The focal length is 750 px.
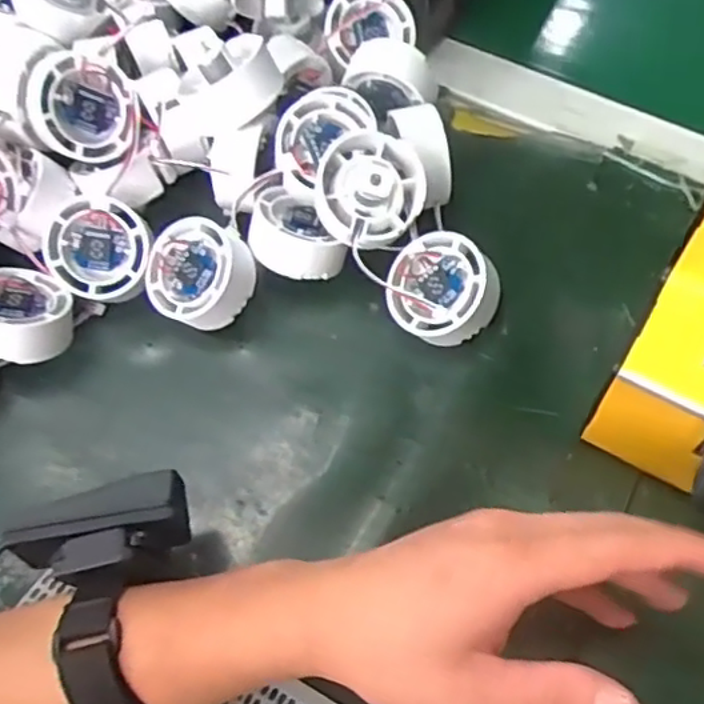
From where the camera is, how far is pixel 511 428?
376 mm

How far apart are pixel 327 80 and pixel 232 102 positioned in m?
0.081

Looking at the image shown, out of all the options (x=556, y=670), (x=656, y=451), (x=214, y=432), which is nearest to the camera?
(x=556, y=670)

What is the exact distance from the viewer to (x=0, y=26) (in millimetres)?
474

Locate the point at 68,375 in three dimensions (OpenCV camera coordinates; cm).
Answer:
(-15.2, 1.4, 40.9)

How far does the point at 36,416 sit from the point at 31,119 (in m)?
0.164

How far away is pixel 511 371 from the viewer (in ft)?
1.285

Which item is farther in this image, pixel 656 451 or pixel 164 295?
pixel 164 295

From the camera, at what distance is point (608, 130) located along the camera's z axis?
48.0 centimetres

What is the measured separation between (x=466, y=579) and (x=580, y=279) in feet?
0.733

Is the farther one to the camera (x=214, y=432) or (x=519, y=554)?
(x=214, y=432)

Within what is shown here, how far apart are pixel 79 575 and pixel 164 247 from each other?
0.626 feet

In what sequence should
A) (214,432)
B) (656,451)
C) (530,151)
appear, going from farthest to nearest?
(530,151) > (214,432) > (656,451)

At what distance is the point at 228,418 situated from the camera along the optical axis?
1.334ft

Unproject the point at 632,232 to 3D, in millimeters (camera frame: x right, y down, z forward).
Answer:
(158, -66, 425)

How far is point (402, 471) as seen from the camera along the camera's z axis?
1.233 feet

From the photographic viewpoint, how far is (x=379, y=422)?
37.1 cm

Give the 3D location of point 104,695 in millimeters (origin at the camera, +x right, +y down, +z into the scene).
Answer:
(-95, 131, 275)

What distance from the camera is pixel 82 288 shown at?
1.409ft

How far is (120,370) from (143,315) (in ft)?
0.117

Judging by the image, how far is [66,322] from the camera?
1.375 ft

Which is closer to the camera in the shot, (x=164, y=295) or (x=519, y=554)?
(x=519, y=554)

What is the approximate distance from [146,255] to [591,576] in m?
0.290
